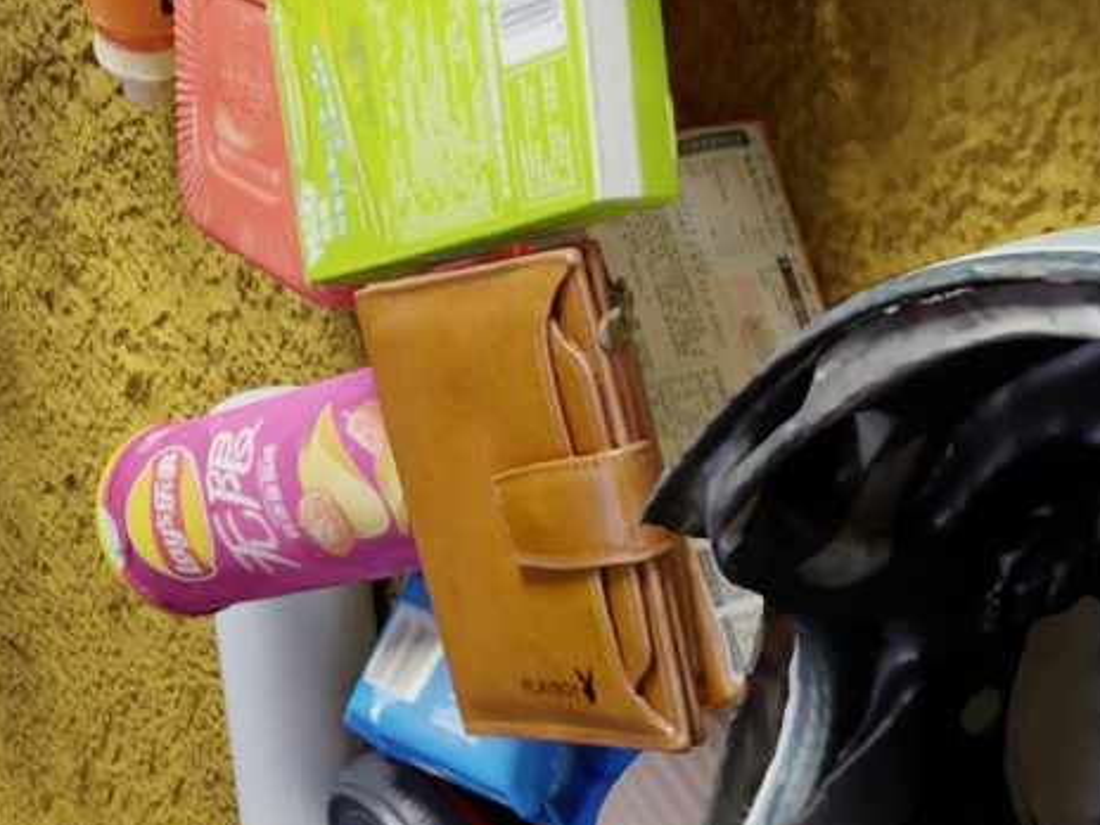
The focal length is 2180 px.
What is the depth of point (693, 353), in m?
0.57
